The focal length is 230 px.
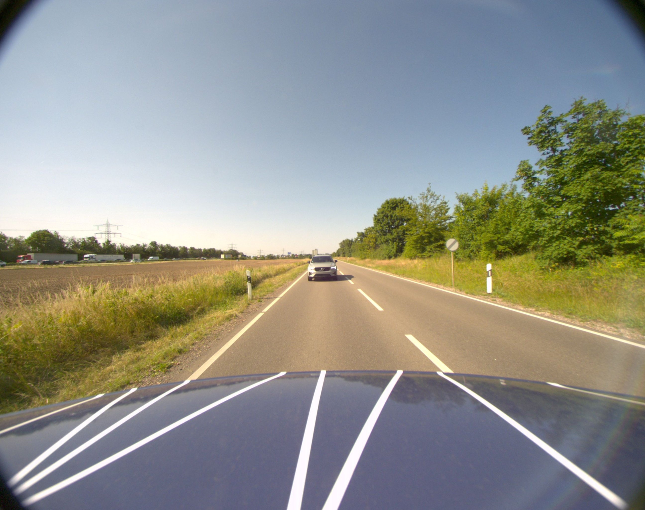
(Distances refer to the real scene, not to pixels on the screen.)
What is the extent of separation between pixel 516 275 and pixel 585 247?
7.47ft

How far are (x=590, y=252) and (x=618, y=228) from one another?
3.14ft

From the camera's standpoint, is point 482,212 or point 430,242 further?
point 430,242

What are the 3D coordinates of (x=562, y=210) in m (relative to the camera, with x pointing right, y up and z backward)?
(8.57, 1.70, -8.13)

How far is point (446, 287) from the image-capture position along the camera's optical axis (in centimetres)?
1090

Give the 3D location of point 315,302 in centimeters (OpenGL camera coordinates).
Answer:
(-30, -162, -825)

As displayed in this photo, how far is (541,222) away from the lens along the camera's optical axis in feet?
30.6

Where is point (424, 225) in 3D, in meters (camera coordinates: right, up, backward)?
(10.38, 3.26, -23.26)

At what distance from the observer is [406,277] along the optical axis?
1616 cm

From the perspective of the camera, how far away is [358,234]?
53191 millimetres

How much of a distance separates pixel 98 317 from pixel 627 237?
14.1 meters

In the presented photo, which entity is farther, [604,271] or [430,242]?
[430,242]

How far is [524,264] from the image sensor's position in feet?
35.0

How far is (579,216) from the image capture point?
335 inches

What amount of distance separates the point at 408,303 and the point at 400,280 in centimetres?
636

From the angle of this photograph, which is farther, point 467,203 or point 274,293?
point 467,203

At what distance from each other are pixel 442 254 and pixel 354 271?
784 centimetres

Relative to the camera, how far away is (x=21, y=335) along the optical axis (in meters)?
3.58

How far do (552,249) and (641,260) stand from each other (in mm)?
2096

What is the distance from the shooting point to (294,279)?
53.7 ft

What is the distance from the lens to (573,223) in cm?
804

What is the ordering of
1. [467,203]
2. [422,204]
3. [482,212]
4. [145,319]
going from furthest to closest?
[422,204], [467,203], [482,212], [145,319]

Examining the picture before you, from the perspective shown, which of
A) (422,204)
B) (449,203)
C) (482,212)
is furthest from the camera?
(422,204)
